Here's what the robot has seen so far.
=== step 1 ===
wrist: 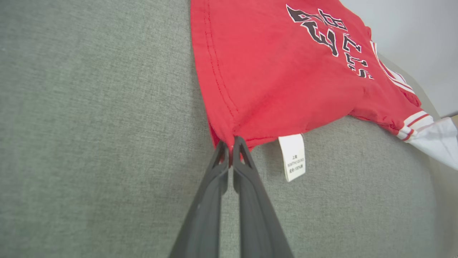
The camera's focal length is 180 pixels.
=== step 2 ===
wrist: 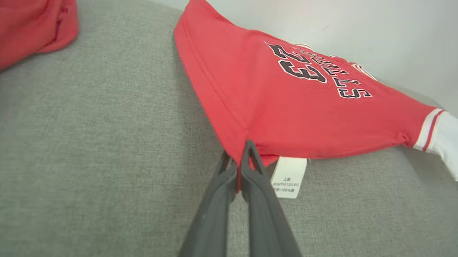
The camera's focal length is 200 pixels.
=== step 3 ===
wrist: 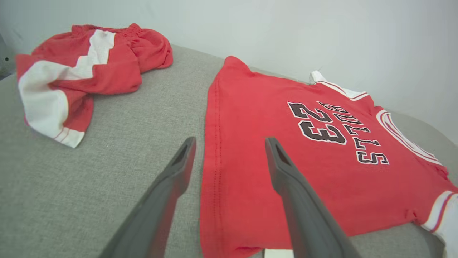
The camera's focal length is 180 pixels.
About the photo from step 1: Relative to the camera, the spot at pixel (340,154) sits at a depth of 17.0 centimeters.
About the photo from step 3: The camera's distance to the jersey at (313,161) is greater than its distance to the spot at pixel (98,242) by 9.4 centimeters.
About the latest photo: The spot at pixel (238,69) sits 31.9 centimeters from the camera.
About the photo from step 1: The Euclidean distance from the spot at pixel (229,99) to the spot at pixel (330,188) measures 12.1 centimeters.
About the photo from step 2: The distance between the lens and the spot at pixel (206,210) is 6.2 centimeters.
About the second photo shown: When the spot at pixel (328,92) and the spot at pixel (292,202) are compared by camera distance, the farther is the spot at pixel (328,92).
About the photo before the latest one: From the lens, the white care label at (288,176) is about 13.0 centimeters away.
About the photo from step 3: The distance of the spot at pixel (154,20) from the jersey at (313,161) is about 56.2 centimeters.
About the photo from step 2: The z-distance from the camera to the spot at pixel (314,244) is 13.4 centimeters.
